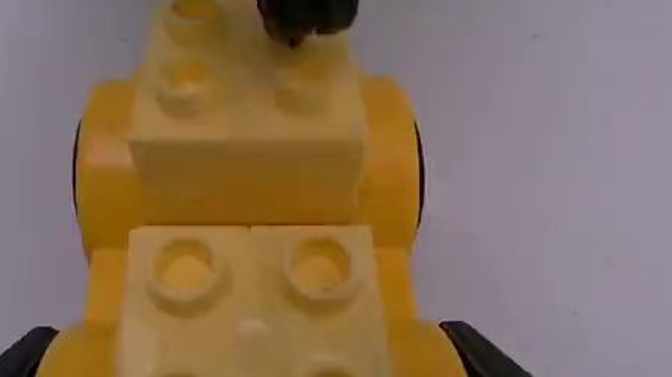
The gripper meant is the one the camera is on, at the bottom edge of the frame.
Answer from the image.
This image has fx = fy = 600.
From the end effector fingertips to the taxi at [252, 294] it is 1.1 inches.
